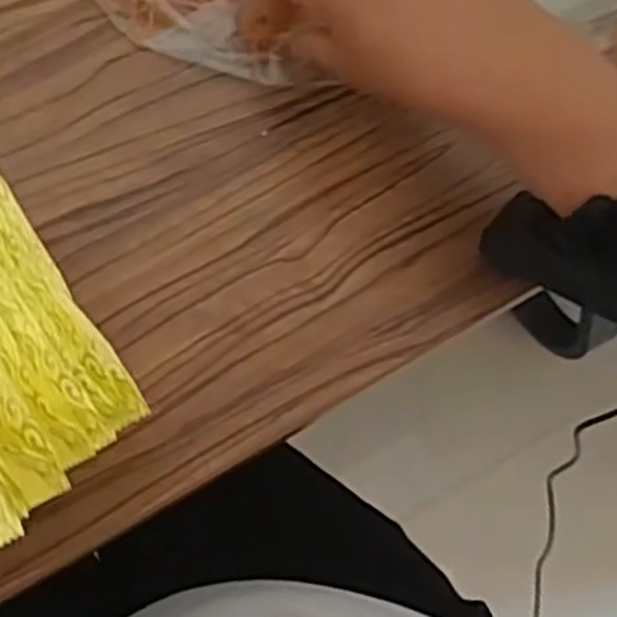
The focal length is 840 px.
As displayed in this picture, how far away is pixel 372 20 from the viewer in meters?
0.352

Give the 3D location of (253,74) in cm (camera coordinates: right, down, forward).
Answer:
(-3.0, -12.3, 44.0)

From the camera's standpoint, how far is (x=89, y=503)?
371 mm

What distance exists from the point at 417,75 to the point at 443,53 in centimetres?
1.4

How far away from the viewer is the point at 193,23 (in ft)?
1.444

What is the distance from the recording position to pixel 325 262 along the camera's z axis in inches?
16.41

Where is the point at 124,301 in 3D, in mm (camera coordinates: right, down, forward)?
(-90, -4, 399)

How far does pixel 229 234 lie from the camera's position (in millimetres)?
416

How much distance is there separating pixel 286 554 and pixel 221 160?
31.8 centimetres

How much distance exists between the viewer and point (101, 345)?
29.1cm

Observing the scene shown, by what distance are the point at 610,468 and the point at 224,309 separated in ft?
1.290

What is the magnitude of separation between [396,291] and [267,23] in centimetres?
15.9

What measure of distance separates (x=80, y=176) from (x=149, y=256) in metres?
0.057

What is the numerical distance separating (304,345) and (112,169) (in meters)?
0.133

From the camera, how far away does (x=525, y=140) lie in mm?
343

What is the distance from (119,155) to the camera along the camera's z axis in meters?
0.425

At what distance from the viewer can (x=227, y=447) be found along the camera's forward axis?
0.388 meters

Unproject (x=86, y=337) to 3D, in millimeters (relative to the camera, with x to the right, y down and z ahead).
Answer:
(-78, 10, 287)
